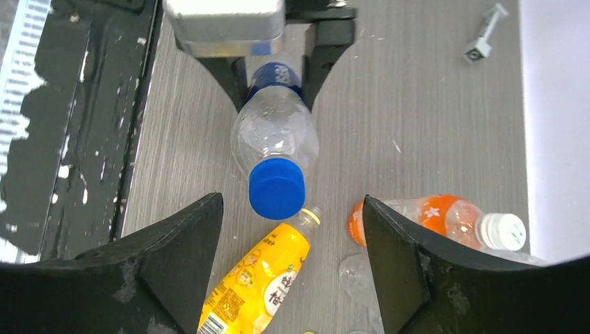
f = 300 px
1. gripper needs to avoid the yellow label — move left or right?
right
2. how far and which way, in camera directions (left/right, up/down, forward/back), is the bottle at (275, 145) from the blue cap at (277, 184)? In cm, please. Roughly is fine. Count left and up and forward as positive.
(0, 2, 3)
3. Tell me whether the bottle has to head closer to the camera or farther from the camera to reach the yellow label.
farther
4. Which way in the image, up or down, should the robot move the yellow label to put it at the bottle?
up
